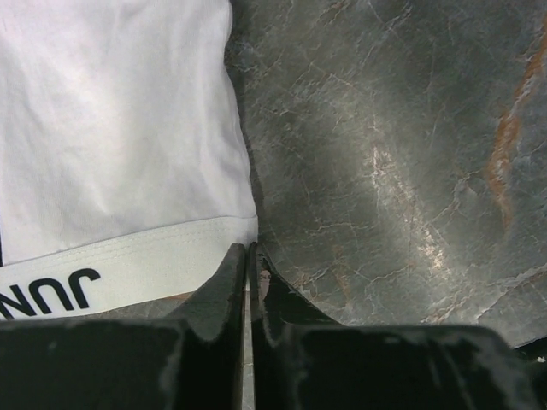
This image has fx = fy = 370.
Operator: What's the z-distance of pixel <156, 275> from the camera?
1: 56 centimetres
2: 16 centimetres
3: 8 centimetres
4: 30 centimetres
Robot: 2
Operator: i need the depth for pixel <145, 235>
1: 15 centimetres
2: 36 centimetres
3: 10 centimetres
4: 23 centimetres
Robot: 1
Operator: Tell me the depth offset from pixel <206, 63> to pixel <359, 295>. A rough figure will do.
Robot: 2 centimetres
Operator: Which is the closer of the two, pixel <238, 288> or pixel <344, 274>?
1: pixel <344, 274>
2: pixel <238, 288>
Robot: 2
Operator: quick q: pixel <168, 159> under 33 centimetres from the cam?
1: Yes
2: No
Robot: 1
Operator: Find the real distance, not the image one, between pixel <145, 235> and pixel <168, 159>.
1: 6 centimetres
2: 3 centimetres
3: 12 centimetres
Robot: 2
